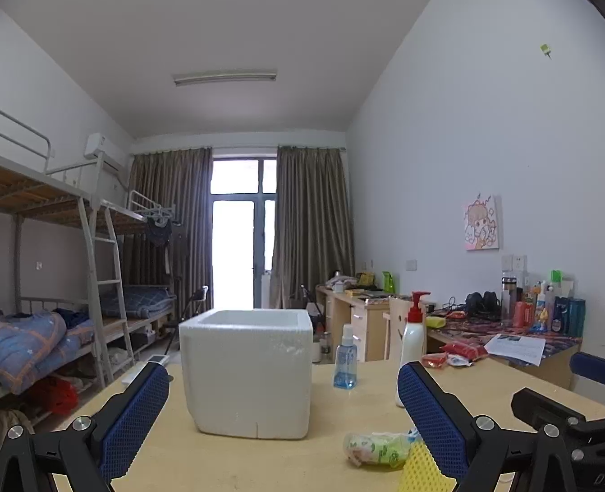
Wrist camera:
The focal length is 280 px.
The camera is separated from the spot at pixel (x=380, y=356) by 1.76 m.
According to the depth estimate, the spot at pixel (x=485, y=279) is 1.34 m from the camera.
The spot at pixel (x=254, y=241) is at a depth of 3.95 m.
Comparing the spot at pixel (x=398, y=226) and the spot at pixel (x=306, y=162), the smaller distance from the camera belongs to the spot at pixel (x=398, y=226).
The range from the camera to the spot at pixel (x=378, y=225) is 3.02 m.
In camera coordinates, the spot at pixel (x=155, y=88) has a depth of 2.63 m.
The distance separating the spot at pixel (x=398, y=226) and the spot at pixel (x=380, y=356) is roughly 1.27 m.
